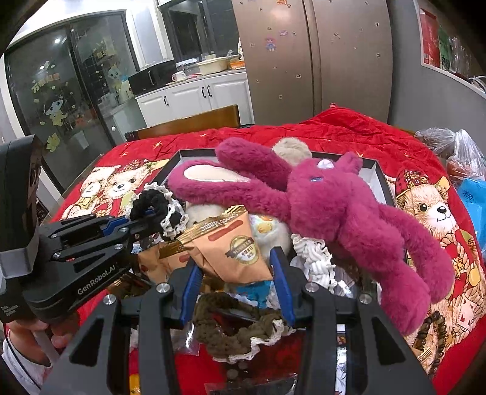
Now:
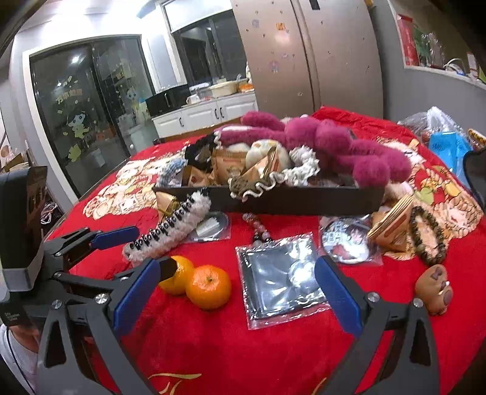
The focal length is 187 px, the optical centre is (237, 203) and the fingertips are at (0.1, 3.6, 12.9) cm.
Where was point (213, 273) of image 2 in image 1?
out of view
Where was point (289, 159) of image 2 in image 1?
[290, 244]
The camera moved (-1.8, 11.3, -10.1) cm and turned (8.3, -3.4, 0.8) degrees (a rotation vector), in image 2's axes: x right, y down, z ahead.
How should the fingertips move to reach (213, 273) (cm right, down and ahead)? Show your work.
Same point in image 1: out of view, so can't triangulate
Estimated depth ≈ 14.2 cm
Right of the camera ≈ -2.0 cm
Down from the camera ≈ 5.6 cm
Offset = (right, down, depth) − fingertips = (-2.0, 5.6, 14.2) − (0.1, 3.6, 12.9) = (-2.1, 2.0, 1.3) cm
If I closed now, would that point be between the fingertips? no
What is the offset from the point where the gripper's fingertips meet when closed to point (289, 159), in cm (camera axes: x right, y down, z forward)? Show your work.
Same point in image 1: (290, 244)
Lens distortion: small
Without the rotation = (290, 244) rotated by (-8.3, 3.4, -0.8) degrees = (306, 274)
Disparity in y = 274 − 159 = 115 px
Pixels from centre = 274 − 203 = 71 px
Depth = (focal length × move down − pixels from centre × move ahead) / disparity = (187 × 11.3 − 71 × (-10.1)) / 115 = (2113.1 − (-717.1)) / 115 = 2830.2 / 115 = 24.6 cm
Right of the camera ≈ 7.2 cm
Down from the camera ≈ -6.1 cm
Offset = (right, down, depth) − fingertips = (7.2, -6.1, 24.6) − (0.1, 3.6, 12.9) = (7.1, -9.7, 11.7) cm
If I closed now, would that point be between the fingertips? no
